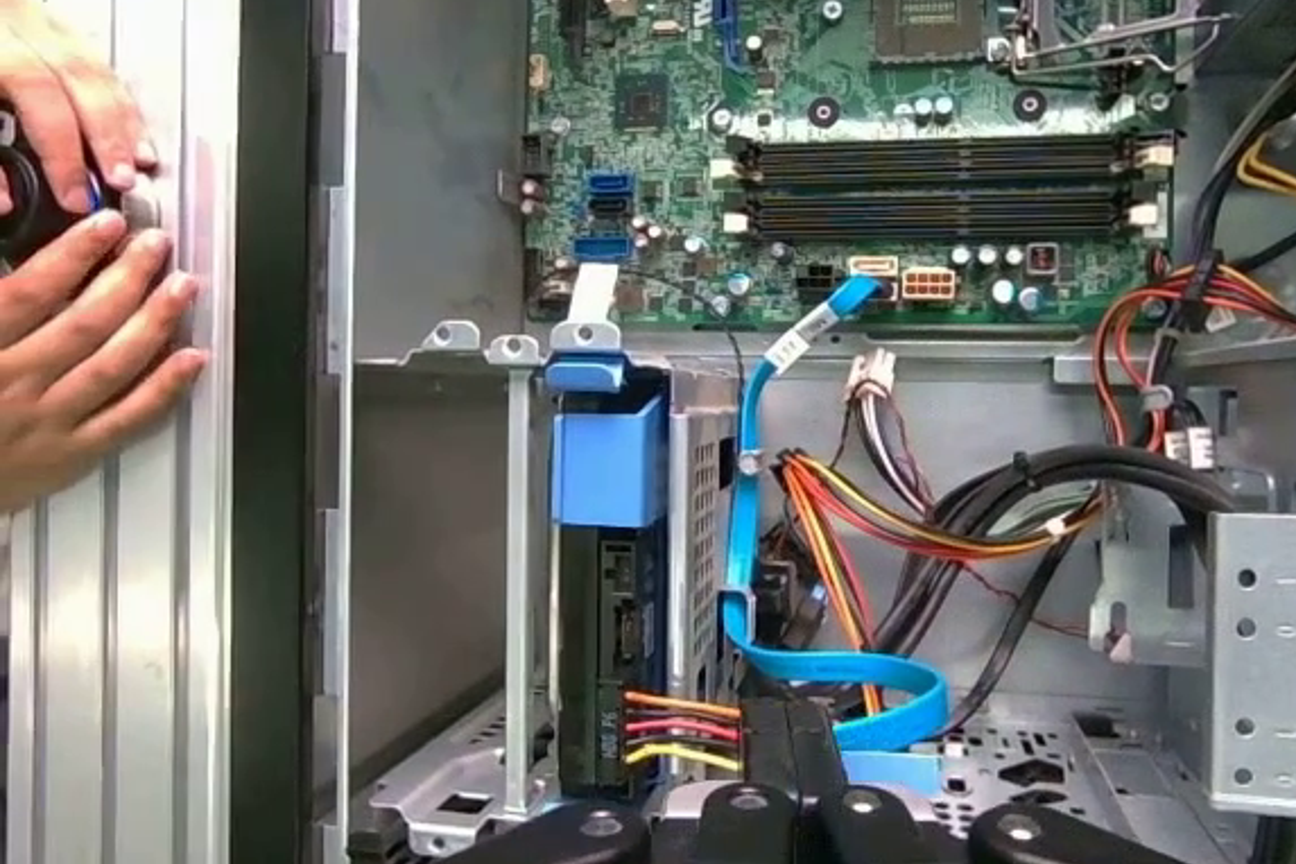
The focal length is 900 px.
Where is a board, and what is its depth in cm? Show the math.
Location: (650, 109)
Opposite edges: (531, 80), (1171, 85)
Size in pixels = √((1171 − 531)² + (85 − 80)²) = 640 px
Actual size ≈ 23.9 cm
Distance = focal length × actual size / size in pixels = 900 × 23.9 / 640 = 33.6 cm
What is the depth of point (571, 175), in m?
0.36
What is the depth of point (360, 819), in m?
0.21
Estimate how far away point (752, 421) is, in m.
0.29
